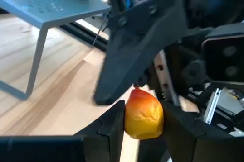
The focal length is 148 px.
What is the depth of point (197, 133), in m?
0.061
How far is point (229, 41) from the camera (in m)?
0.115
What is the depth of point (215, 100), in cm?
55.1
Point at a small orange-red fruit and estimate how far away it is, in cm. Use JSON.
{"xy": [142, 113], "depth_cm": 9.0}
